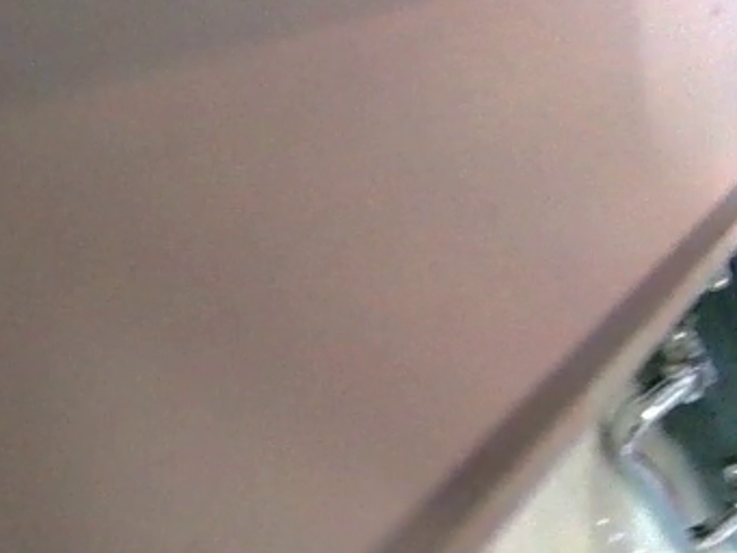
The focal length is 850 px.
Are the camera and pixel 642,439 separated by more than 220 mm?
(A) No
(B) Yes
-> B
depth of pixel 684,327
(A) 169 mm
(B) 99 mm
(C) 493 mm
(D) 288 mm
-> D
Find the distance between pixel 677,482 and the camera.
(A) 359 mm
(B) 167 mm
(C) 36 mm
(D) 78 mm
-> A
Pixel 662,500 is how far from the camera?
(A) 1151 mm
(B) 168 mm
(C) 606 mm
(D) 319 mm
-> D
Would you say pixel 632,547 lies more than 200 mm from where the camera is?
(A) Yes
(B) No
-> A
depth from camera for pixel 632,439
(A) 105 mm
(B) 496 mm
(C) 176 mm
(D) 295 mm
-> D
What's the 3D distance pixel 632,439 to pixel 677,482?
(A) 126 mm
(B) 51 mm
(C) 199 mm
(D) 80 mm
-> D
